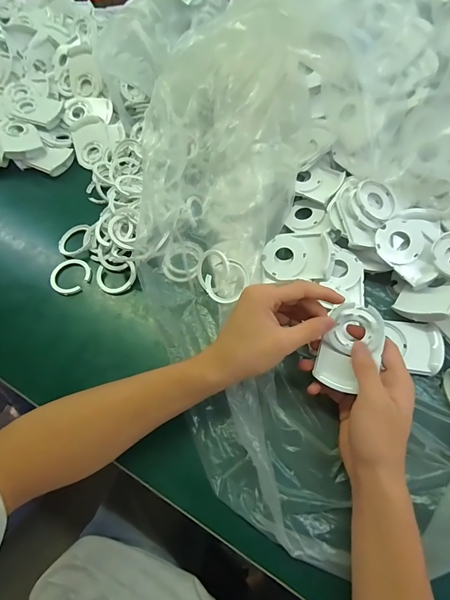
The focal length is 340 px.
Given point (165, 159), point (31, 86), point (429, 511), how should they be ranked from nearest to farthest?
point (429, 511) < point (165, 159) < point (31, 86)

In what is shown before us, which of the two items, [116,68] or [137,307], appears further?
[116,68]

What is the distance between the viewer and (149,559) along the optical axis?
423 mm

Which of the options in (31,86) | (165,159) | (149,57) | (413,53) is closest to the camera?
(165,159)

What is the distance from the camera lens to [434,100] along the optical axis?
0.422m

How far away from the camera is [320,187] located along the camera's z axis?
1.482 ft

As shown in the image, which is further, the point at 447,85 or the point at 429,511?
the point at 447,85

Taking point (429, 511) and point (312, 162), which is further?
point (312, 162)

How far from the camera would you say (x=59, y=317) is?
0.429 metres

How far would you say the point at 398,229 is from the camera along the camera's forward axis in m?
0.395

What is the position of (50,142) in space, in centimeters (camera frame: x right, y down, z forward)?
(-28.6, -25.8, 55.4)

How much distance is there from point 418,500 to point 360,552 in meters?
0.076

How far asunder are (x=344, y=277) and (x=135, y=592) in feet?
1.443

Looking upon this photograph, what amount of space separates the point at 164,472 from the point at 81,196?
40.9 centimetres

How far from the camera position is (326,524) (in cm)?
30.7

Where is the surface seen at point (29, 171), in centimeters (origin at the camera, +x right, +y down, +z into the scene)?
(-32.4, -21.3, 56.0)

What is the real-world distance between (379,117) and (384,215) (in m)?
0.129

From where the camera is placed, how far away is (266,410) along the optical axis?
0.339m

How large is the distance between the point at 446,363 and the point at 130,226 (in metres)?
0.404

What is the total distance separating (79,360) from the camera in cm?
40.8

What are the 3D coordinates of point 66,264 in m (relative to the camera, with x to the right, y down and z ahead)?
(-0.211, -0.048, 0.455)

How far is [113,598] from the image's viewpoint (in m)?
0.397

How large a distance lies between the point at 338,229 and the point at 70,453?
1.203 ft
